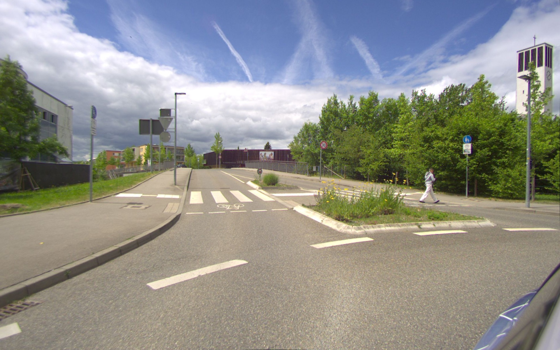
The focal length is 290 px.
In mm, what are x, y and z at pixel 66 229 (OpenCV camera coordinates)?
(-4240, 1129, 5859)

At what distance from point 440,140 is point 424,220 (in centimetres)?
1134

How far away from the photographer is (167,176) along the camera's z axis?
2096 cm

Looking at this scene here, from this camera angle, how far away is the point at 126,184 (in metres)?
14.8

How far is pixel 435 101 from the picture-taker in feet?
93.2

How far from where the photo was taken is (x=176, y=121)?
16.2m

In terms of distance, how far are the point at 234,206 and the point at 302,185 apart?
925 cm

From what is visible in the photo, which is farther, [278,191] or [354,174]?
[354,174]

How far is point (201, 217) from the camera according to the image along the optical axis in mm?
8181

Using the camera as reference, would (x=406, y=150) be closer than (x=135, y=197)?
No

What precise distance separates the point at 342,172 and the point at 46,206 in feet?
79.4

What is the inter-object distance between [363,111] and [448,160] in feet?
48.7

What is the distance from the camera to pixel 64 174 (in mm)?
24217

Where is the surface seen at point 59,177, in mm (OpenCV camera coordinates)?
(-17268, 449, 23114)

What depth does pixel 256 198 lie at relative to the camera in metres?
12.4

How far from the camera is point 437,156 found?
1706cm

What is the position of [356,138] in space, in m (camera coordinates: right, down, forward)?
(6.23, -2.50, 22.58)

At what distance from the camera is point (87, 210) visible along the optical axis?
8.25 metres

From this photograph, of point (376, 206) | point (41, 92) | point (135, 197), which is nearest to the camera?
point (376, 206)

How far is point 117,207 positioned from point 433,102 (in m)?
28.9

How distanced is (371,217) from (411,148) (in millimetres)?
15886

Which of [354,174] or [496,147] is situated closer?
[496,147]

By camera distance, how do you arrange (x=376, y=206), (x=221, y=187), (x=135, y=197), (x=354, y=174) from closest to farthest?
(x=376, y=206) → (x=135, y=197) → (x=221, y=187) → (x=354, y=174)
